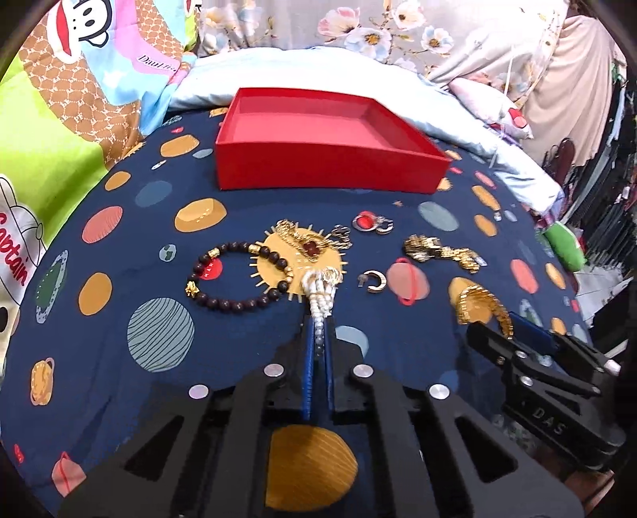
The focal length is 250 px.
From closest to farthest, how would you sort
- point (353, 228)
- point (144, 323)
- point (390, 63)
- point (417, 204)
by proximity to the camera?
point (144, 323), point (353, 228), point (417, 204), point (390, 63)

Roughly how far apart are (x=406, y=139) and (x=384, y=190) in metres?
0.121

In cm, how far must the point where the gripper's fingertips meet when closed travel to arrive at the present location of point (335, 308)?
2.7

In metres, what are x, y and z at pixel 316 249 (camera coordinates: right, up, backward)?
(-0.001, 0.007, -0.182)

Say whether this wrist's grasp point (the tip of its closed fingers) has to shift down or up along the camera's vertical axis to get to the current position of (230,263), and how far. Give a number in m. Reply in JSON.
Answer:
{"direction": "up", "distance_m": 0.031}

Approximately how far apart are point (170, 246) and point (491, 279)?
11.19 inches

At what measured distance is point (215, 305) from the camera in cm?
13.8

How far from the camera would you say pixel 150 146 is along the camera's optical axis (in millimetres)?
258

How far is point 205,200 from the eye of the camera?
0.650ft

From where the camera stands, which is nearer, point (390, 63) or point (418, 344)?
point (418, 344)

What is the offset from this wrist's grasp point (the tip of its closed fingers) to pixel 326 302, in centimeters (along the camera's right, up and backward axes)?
(0.5, 0.8, -1.8)

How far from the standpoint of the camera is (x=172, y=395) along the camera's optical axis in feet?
0.330

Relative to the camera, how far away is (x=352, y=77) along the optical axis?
59.3 cm

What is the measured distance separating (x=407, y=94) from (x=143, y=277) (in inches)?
31.76

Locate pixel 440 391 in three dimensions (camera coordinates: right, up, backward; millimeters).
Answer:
(40, -43, -64)

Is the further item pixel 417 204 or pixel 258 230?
pixel 417 204

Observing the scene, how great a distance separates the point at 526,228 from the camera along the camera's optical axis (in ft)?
0.950

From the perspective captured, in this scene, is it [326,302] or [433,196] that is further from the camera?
[433,196]

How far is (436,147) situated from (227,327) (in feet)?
0.929

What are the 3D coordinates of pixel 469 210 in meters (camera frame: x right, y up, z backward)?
(0.193, 0.062, -0.266)

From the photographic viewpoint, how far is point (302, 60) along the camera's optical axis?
0.711 metres

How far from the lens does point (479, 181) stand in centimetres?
34.7

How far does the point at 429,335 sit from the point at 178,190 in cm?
24.9

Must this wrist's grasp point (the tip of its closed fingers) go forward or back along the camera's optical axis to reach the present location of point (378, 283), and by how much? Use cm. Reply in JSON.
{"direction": "forward", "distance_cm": 4.3}

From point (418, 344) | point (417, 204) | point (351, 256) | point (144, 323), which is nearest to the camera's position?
point (144, 323)

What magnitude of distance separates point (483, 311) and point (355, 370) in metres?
0.156

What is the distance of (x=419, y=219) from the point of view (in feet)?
0.748
